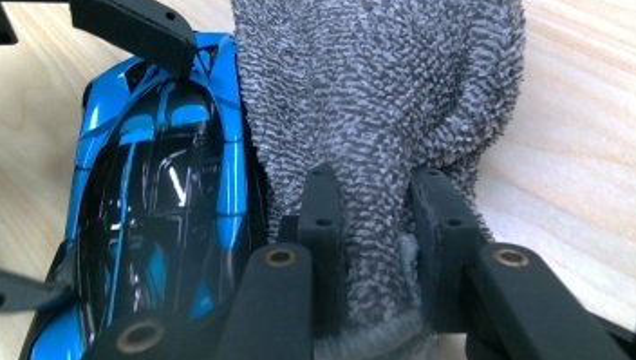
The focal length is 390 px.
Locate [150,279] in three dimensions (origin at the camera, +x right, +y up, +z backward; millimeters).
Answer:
(-45, -27, -108)

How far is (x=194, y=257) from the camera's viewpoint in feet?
0.356

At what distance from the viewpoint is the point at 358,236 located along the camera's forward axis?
0.077m

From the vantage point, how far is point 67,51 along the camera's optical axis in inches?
8.01

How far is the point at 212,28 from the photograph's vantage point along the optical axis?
0.607ft

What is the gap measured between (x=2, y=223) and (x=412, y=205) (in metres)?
0.174

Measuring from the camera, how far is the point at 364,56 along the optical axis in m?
0.089

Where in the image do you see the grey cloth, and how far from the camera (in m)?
(380, 71), 0.087 m

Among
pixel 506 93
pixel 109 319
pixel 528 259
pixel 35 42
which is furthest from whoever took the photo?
pixel 35 42

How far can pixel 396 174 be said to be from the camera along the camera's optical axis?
3.21 inches

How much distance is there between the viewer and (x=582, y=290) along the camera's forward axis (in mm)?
107

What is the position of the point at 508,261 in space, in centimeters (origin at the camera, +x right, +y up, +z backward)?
(3.2, -1.4, -6.5)

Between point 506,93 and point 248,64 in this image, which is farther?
point 248,64

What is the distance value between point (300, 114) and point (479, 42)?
1.77 inches

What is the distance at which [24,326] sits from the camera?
5.79 inches

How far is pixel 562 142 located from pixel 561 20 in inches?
2.02

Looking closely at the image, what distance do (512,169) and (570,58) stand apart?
49mm

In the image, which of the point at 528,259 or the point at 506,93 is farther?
the point at 506,93
